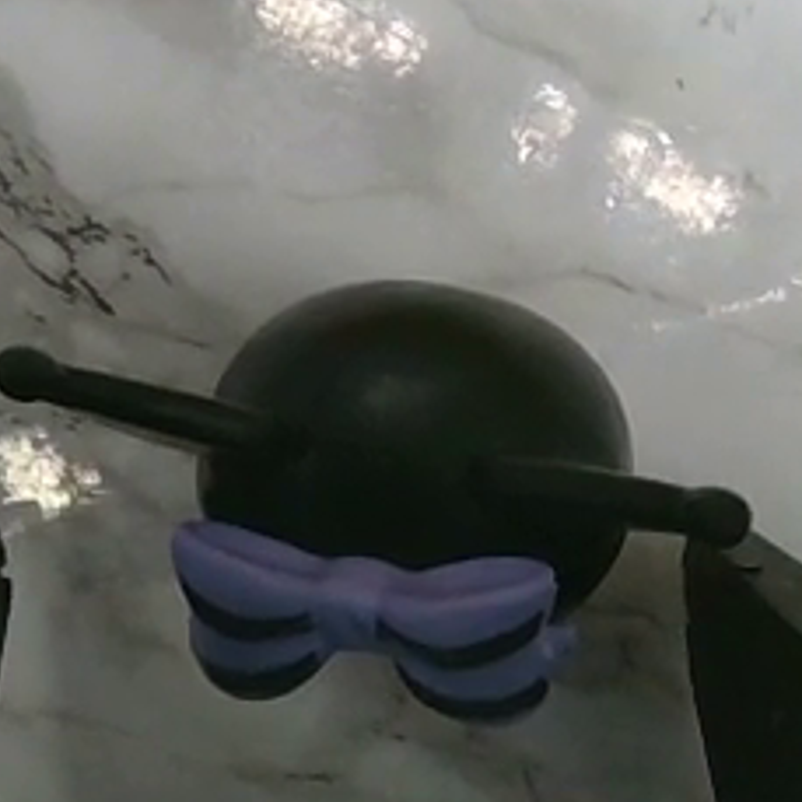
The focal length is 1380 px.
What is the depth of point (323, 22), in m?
0.162
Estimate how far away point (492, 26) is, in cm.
15.9
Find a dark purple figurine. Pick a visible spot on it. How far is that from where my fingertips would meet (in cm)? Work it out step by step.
Where the fingertips would meet: pixel (338, 561), depth: about 14.9 cm
Dark purple figurine: pixel (422, 495), depth: about 10.6 cm
Forward = object depth - fingertip depth = 10.6 - 14.9 = -4.3 cm
Right of the fingertips: about 0.8 cm
Down from the fingertips: about -1.1 cm
Distance = sqrt(forward^2 + right^2 + down^2) = sqrt((-4.3)^2 + 0.8^2 + (-1.1)^2) = 4.5 cm
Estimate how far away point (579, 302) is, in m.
0.156
